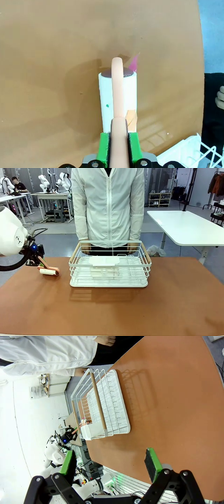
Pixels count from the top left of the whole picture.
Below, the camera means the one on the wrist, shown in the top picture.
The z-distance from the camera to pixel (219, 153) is 520 millimeters.
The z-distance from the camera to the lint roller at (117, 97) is 154 millimeters.
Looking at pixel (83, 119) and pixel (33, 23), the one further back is pixel (83, 119).
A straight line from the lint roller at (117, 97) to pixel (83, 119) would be 104 millimeters long.
